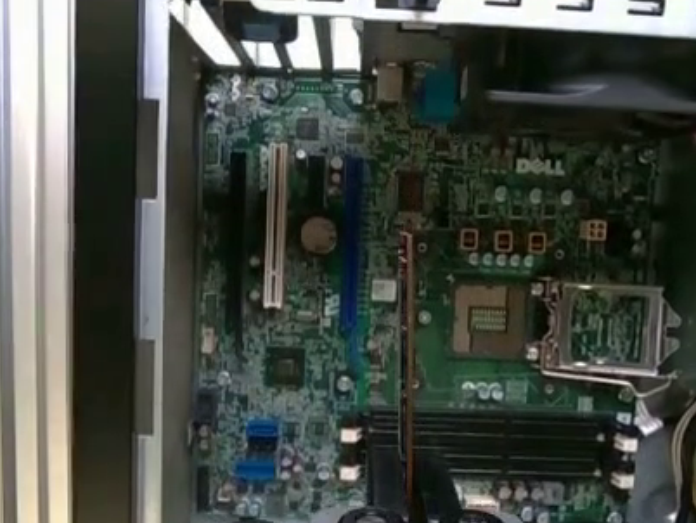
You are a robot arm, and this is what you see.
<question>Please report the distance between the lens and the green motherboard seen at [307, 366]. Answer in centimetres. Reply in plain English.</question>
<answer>Looking through the camera, the green motherboard seen at [307, 366] is about 37.7 centimetres away.</answer>
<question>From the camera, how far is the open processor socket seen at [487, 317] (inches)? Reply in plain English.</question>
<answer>The camera is separated from the open processor socket seen at [487, 317] by 14.7 inches.</answer>
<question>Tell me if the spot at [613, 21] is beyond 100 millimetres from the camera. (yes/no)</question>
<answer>Yes.</answer>
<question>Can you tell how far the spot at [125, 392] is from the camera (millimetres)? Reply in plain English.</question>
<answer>The depth of the spot at [125, 392] is 217 millimetres.</answer>
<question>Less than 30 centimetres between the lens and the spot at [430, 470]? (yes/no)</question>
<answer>Yes.</answer>
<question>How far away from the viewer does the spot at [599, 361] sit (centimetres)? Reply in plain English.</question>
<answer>The range from the camera to the spot at [599, 361] is 36.2 centimetres.</answer>
